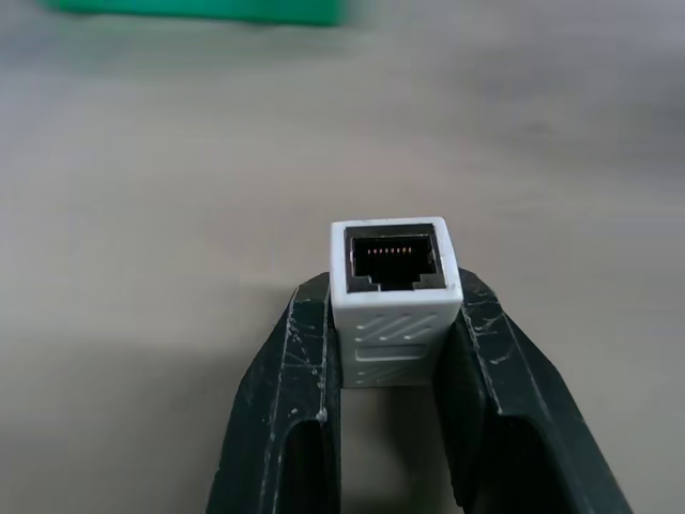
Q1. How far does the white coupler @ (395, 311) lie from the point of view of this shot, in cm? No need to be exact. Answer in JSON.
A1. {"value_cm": 7}

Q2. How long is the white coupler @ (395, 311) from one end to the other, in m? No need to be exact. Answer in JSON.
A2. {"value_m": 0.03}

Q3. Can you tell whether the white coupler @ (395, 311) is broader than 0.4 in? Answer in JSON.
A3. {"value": true}

